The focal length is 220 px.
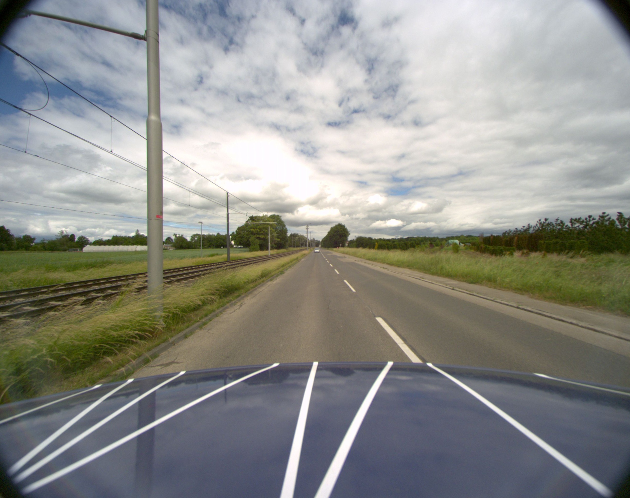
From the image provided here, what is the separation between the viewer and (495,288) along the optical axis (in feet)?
26.5

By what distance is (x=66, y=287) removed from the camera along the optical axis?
35.2 ft

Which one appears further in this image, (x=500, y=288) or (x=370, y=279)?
(x=370, y=279)

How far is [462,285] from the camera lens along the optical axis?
941 cm

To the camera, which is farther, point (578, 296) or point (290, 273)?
point (290, 273)

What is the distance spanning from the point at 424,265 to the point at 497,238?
2036 inches

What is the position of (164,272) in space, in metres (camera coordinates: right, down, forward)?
(-12.03, 1.65, 17.60)

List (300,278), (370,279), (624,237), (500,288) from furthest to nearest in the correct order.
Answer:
(624,237) > (300,278) > (370,279) > (500,288)

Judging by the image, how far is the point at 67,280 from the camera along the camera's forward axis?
42.7 feet

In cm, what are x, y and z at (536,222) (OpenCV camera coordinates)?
(3747, -484, 3760)

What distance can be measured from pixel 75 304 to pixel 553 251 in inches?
1456

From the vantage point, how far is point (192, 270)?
1893 cm

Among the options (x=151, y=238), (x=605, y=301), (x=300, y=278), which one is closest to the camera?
(x=151, y=238)

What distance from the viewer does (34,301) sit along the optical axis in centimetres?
816

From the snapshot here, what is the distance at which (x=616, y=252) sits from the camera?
18.5 m

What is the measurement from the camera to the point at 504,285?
804 cm

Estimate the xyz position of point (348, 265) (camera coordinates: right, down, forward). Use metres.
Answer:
(3.11, 1.34, 20.98)

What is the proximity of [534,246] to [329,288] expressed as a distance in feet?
114

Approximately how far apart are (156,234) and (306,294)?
535 cm

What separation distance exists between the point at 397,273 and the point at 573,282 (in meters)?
7.34

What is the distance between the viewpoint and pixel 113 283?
11.5 metres

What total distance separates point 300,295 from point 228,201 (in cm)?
3244
